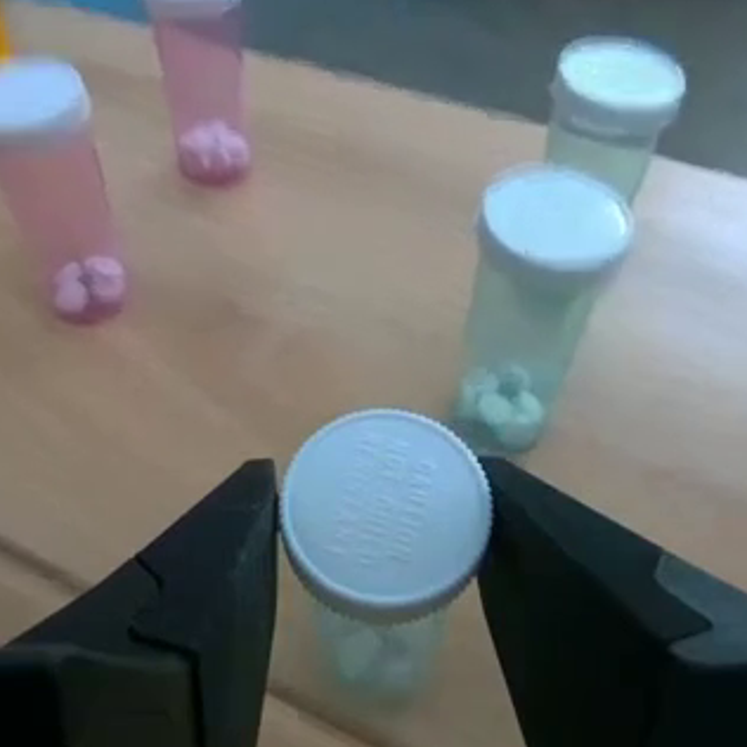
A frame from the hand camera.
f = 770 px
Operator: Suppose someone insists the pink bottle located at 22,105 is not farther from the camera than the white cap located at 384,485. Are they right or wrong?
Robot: wrong
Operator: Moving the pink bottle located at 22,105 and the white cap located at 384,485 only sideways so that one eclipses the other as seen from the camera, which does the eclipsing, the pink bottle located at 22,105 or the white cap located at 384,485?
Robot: the white cap
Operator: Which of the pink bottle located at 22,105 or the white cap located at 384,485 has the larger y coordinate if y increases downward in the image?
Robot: the white cap
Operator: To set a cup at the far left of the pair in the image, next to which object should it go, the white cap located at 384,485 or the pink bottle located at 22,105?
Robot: the pink bottle
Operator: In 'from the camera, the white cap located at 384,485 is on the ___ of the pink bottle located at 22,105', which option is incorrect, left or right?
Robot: left
